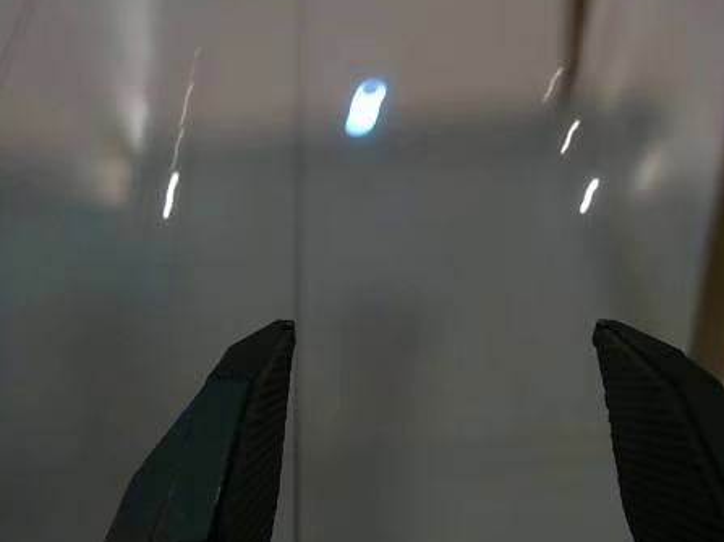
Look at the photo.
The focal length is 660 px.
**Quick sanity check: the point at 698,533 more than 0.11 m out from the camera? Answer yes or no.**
No.

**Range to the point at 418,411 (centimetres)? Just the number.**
76.9

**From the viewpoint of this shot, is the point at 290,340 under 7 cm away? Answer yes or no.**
No.

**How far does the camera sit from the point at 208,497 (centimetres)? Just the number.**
7.2

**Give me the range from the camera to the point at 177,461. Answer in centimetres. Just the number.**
7.7

